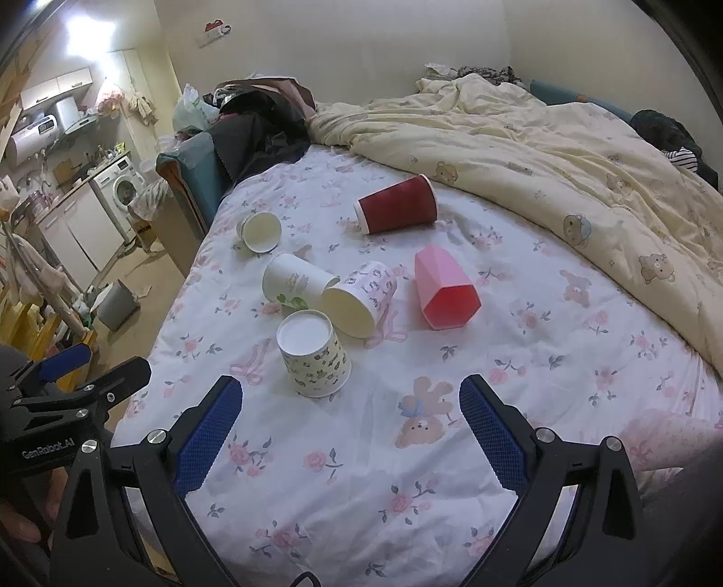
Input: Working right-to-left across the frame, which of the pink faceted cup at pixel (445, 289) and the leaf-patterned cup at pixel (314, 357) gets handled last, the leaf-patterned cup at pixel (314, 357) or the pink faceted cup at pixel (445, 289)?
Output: the leaf-patterned cup
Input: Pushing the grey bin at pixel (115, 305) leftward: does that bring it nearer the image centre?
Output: no
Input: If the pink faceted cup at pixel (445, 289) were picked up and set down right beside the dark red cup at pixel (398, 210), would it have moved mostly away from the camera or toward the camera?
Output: away from the camera
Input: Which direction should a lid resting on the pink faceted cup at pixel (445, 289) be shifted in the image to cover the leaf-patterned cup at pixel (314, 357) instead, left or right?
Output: left
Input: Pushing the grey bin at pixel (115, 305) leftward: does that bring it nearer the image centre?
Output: no
